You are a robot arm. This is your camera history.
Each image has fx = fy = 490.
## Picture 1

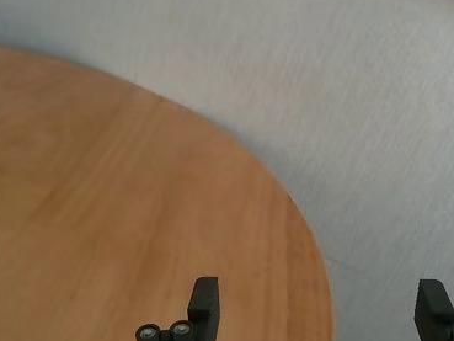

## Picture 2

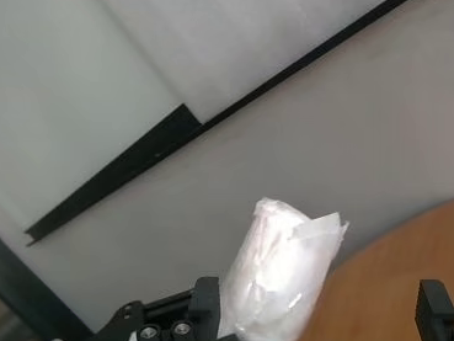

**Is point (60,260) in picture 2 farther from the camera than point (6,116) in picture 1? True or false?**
True

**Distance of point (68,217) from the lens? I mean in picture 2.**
152.7 cm

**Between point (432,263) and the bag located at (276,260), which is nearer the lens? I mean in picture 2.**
The bag located at (276,260)

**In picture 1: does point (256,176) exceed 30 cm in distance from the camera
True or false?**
True

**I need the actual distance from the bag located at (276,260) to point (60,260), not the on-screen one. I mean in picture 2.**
181.7 cm

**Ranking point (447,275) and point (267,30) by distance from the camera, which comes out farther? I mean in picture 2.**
Point (267,30)

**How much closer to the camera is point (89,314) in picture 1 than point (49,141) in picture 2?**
94.7 cm

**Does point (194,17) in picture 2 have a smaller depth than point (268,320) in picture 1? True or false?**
False

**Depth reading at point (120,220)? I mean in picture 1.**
39.4 cm

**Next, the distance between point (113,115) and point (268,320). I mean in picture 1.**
29.6 cm

